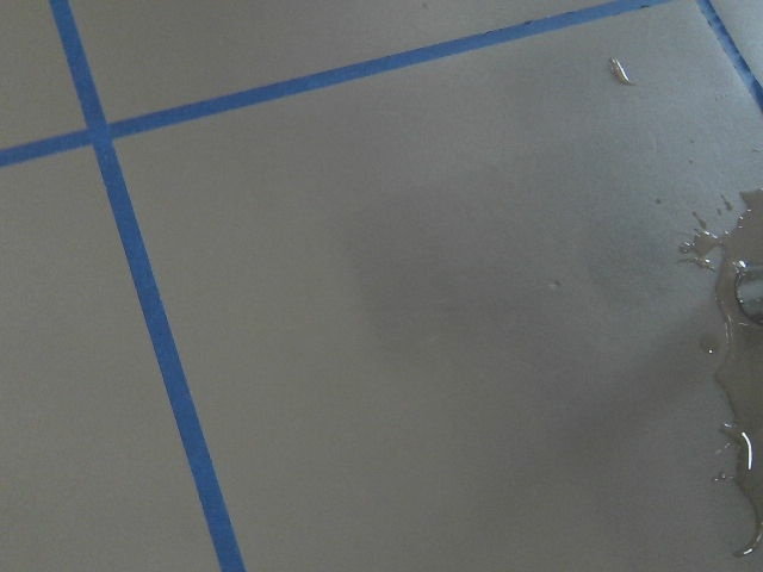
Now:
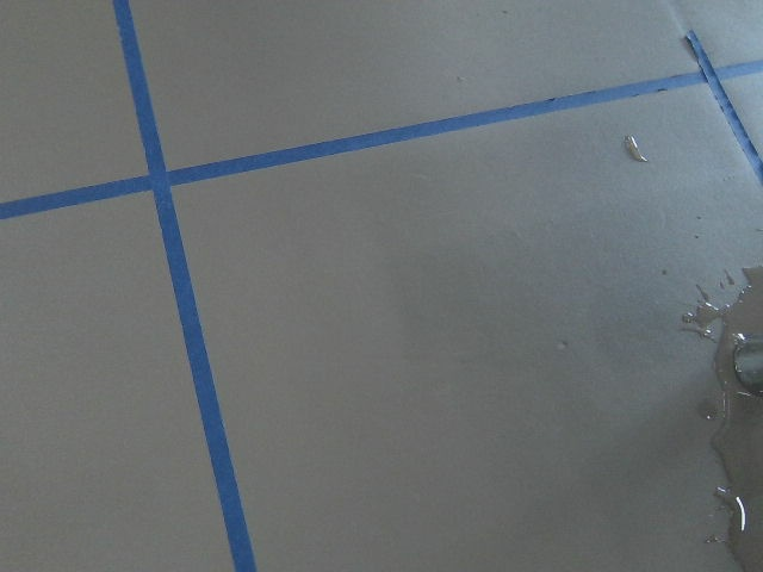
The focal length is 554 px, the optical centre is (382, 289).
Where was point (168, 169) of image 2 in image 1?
[108, 122]
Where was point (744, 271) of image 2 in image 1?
[742, 194]
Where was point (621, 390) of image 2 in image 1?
[619, 329]
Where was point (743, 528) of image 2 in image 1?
[750, 464]
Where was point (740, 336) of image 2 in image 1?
[741, 264]
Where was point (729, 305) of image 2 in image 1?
[727, 232]
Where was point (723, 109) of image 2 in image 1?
[710, 23]
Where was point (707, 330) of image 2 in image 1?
[706, 260]
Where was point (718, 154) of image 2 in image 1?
[708, 72]
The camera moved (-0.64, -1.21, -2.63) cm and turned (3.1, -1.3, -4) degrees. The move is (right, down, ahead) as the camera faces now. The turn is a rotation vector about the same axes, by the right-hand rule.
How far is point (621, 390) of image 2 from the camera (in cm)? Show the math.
Same point in image 1: (619, 329)
Lens distortion: small
With the camera's turn undone = (619, 329) rotated by (-3.1, 1.3, 4) degrees = (631, 377)
Disparity in y = 377 − 390 = -13 px
Pixels from centre = 377 − 289 = 88 px
Depth = (focal length × move down − pixels from centre × move ahead) / disparity = (554 × (-1.21) − 88 × (-2.63)) / (-13) = (-670.34 − (-231.44)) / (-13) = -438.9 / (-13) = 33.8 cm
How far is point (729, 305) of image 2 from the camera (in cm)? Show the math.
Same point in image 1: (727, 232)
Lens distortion: small
With the camera's turn undone = (727, 232) rotated by (-3.1, 1.3, 4) degrees = (746, 286)
Disparity in y = 286 − 305 = -19 px
Pixels from centre = 286 − 289 = -3 px
Depth = (focal length × move down − pixels from centre × move ahead) / disparity = (554 × (-1.21) − (-3) × (-2.63)) / (-19) = (-670.34 − 7.89) / (-19) = -678.23 / (-19) = 35.7 cm
